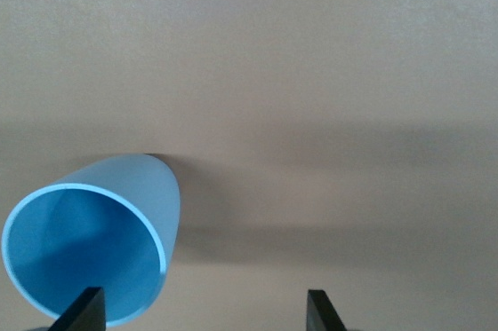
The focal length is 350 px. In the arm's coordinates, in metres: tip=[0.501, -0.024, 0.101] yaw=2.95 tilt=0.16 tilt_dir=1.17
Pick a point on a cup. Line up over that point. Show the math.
Cup: at (100, 228)
Going straight down, the gripper lands at: (220, 212)
Offset right in the picture ≈ -0.084 m
Offset up in the picture ≈ 0.000 m
Picture right, in the arm's axes = (cos(yaw), sin(yaw)) = (cos(2.95), sin(2.95)) = (-0.982, 0.190)
Picture up, in the arm's axes = (-sin(yaw), cos(yaw)) = (-0.190, -0.982)
Move = offset right × picture right + offset up × picture up = -0.084 × (-0.982, 0.190) + 0.000 × (-0.190, -0.982) = (0.082, -0.016) m
Target = tip + move = (0.501, -0.024) + (0.082, -0.016) = (0.583, -0.040) m
Length of the move = √(0.082² + (-0.016)²) = 0.084 m
Lined up to begin with (within 0.02 m)? 0.084 ≥ 0.02, so no
